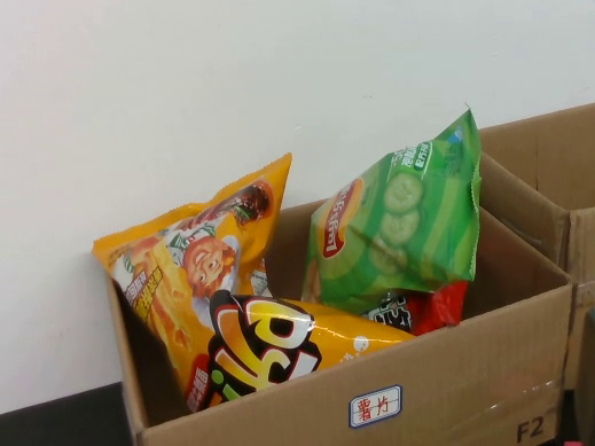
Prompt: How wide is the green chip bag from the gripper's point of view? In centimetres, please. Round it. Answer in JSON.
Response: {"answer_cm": 9}

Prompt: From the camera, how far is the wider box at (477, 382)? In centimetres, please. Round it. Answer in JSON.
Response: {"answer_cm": 49}

